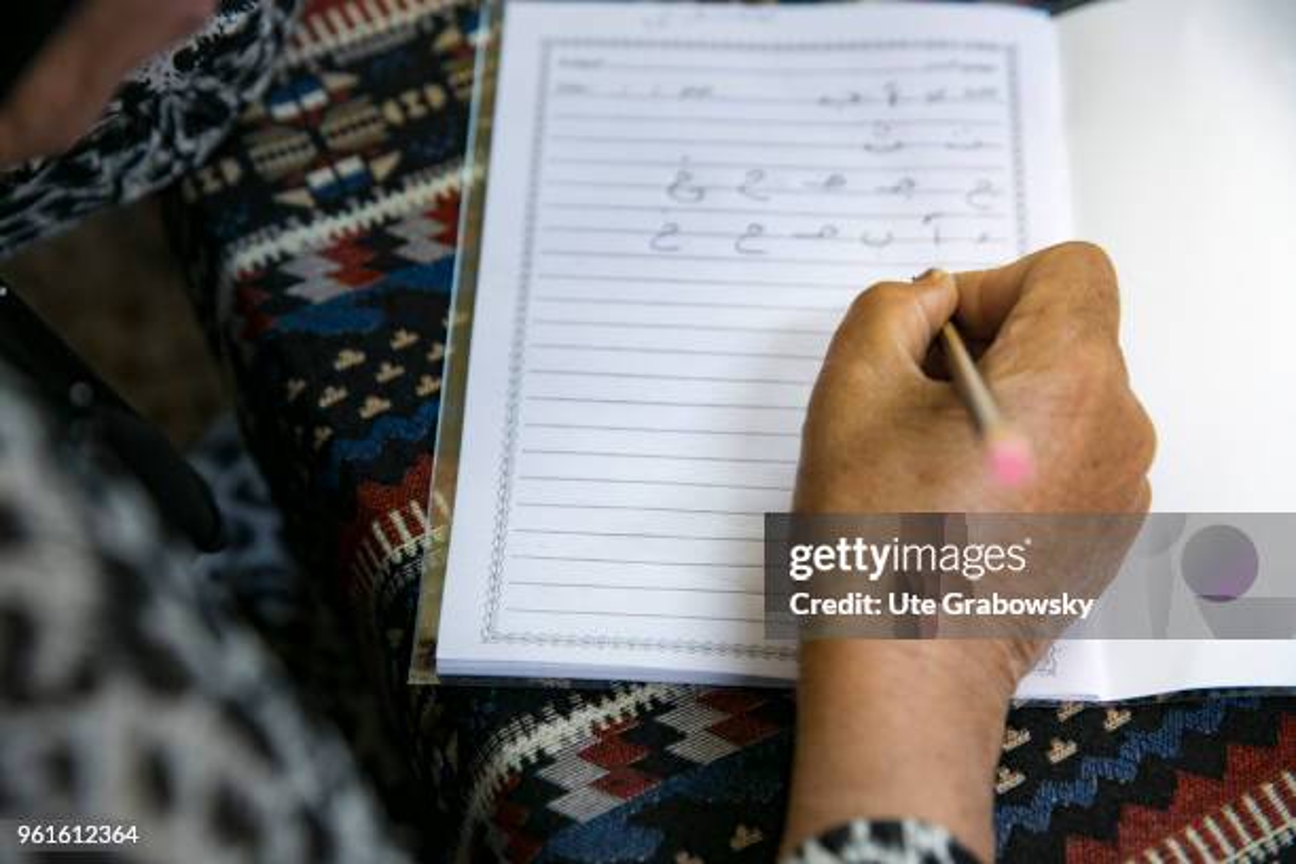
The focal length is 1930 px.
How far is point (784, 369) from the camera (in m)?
0.573
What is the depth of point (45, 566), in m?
0.433
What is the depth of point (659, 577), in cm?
54.7
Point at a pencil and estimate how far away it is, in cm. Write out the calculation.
Position in the image: (985, 414)
Endpoints: (943, 327), (1021, 481)
Apparent size = √((1021 - 943)² + (481 - 327)²) = 173 px
Physical size ≈ 4.5 cm
Depth = focal length · physical size / apparent size = 1930 · 4.5 / 173 = 50.2 cm
